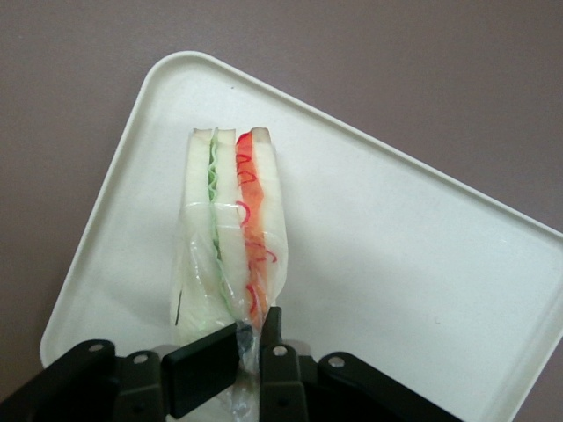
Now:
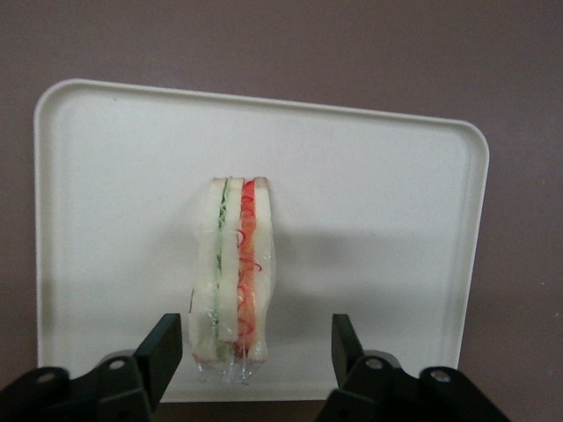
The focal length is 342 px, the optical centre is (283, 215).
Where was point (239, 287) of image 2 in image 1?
moved
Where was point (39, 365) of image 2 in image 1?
[44, 332]
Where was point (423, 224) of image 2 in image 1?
[491, 330]
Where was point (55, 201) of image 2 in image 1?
[129, 169]
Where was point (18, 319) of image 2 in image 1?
[41, 276]
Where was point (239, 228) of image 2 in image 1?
moved
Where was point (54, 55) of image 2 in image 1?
[189, 20]
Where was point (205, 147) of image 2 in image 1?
[305, 170]
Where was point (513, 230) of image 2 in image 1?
out of view
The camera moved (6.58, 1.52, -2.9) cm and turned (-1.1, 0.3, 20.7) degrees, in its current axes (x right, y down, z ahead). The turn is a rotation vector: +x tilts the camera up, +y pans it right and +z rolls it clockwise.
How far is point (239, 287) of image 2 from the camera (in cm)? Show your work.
In image 1: it moved, so can't triangulate
Depth: about 21.1 cm
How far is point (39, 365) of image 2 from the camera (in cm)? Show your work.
In image 1: (44, 332)
Lens distortion: small
Without the rotation = (44, 332) rotated by (1.1, -0.3, -20.7) degrees = (99, 402)
Shift in x = 99 - 39 = 60 px
Pixels from centre = 99 - 283 = -184 px
Depth = (focal length * move right - pixels from centre * move ahead) / shift = (342 * 6.58 - (-184) * (-2.9)) / 60 = (2250.36 - 533.6) / 60 = 1716.76 / 60 = 28.6 cm
